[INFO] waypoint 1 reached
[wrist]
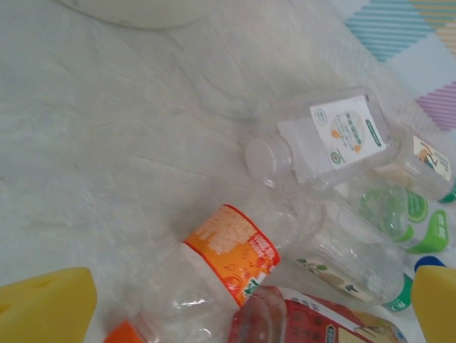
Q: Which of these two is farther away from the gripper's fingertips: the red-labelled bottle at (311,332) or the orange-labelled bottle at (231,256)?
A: The red-labelled bottle.
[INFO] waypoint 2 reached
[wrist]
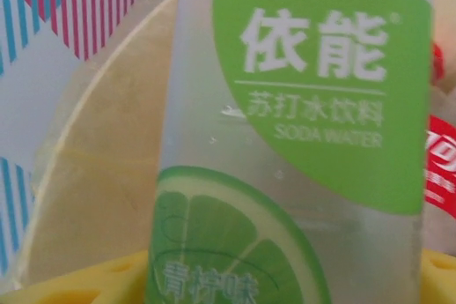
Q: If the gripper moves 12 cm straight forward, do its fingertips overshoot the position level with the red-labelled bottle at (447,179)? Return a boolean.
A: True
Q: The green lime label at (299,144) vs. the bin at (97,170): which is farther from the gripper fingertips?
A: The bin.
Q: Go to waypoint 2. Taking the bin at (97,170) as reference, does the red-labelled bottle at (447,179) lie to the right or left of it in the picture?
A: Right.
